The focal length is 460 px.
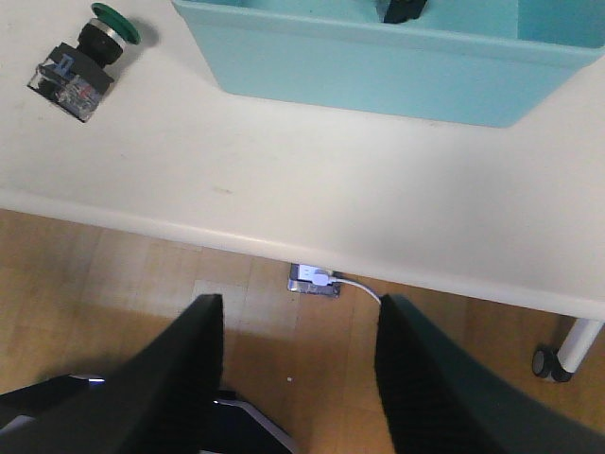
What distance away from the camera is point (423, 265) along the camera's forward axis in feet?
1.084

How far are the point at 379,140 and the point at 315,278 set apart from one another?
76.4cm

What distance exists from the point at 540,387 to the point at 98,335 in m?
1.030

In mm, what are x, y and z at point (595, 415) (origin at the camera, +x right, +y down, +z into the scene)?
(659, 445, 1043)

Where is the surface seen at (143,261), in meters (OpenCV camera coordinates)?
(-0.391, 0.114, 1.169)

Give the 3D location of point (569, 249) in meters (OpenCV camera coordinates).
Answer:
(0.189, 0.023, 0.329)

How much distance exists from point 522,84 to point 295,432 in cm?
95.5

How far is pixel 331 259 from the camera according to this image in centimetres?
33.5

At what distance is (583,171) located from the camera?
0.344 meters

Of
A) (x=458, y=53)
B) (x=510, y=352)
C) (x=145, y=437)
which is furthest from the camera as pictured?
(x=510, y=352)

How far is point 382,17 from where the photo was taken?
0.379m

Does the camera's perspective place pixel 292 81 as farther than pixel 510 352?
No

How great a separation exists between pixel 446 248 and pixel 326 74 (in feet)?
0.486

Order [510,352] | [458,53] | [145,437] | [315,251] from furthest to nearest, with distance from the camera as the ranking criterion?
[510,352], [315,251], [458,53], [145,437]

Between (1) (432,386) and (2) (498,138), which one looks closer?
(1) (432,386)

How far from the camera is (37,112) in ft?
1.195

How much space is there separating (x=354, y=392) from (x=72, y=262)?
0.759 meters

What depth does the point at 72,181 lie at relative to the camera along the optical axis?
0.350m

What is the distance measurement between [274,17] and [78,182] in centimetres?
19.5

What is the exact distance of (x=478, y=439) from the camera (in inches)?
2.40

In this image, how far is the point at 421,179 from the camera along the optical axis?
34.7 centimetres

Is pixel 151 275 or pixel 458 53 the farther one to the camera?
pixel 151 275

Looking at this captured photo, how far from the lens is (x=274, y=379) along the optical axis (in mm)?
1075
